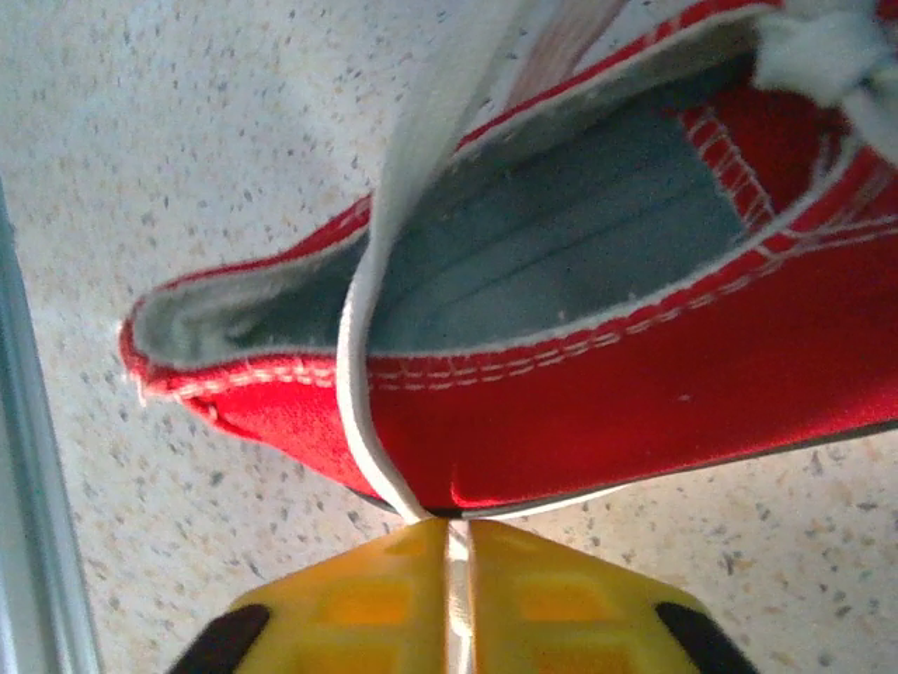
<question>How far must the fingertips go to be at the red canvas sneaker? [inches]</question>
<answer>3.2</answer>
